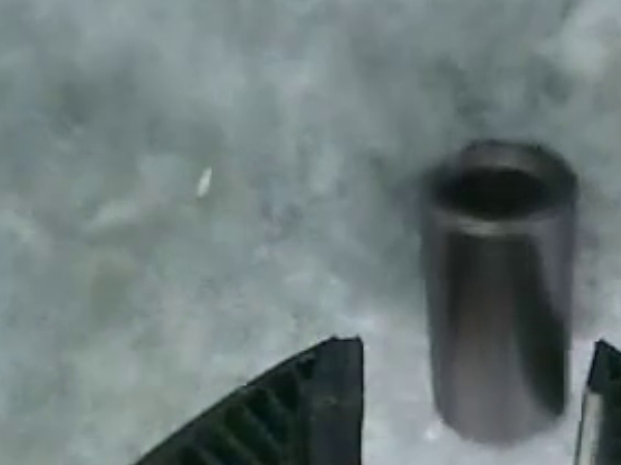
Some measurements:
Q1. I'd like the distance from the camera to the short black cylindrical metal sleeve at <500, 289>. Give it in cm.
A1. 10.9

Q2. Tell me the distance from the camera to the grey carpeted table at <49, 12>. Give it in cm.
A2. 11.2

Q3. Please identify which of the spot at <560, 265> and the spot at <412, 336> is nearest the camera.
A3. spot at <560, 265>

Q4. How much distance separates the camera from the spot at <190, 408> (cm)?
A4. 14.6

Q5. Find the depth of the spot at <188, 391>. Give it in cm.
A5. 14.4

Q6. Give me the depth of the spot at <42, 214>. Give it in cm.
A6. 12.8

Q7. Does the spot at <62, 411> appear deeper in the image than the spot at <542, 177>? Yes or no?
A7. yes

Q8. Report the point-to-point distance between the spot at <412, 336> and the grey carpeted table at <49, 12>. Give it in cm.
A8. 6.1

